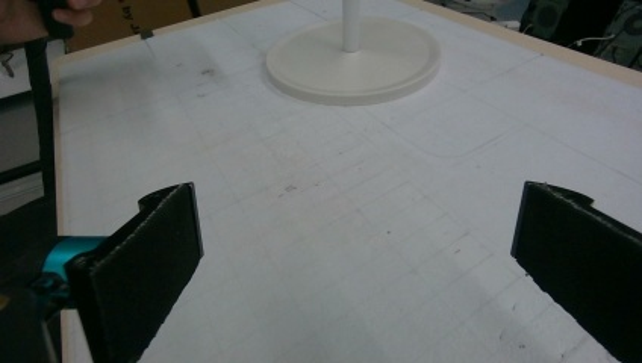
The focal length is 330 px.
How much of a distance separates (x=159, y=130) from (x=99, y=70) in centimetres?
20.7

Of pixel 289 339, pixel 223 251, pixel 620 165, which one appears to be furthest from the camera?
pixel 620 165

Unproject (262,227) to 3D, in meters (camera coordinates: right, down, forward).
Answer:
(-0.040, 0.032, 0.229)

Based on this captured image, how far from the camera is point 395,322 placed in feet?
0.576

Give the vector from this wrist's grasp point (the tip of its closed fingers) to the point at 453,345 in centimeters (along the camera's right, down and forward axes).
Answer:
(5.8, 7.6, 5.2)

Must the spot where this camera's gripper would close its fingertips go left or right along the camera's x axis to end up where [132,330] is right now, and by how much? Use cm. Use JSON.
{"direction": "left", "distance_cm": 4.4}

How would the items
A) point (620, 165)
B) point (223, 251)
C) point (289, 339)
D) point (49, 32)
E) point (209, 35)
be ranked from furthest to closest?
1. point (209, 35)
2. point (49, 32)
3. point (620, 165)
4. point (223, 251)
5. point (289, 339)

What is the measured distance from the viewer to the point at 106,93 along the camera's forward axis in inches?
15.46

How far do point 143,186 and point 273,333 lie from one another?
0.170 metres

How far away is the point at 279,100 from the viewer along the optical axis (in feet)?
1.134

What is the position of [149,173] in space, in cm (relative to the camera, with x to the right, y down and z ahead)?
(-14.6, -0.7, 28.0)

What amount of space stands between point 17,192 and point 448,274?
1.541m

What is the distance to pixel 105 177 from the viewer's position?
28.0 centimetres

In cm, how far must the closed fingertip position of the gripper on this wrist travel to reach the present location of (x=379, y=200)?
13.0

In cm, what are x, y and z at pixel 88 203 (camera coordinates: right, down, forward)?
(-18.5, 1.8, 26.0)

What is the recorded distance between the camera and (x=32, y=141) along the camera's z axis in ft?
4.497

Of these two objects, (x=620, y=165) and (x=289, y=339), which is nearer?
(x=289, y=339)

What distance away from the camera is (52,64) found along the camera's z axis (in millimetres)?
467

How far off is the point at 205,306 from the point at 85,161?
206mm

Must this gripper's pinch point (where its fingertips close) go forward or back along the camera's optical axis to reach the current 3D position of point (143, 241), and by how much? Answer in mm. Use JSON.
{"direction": "back", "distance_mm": 48}

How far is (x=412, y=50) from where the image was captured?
0.376 metres

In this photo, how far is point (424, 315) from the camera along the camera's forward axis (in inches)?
6.96

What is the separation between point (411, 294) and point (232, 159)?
0.592 ft

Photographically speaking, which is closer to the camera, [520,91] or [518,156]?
[518,156]

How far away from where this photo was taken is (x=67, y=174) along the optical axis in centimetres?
28.8

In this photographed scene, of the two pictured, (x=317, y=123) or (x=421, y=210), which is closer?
(x=421, y=210)

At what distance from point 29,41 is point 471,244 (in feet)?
1.586
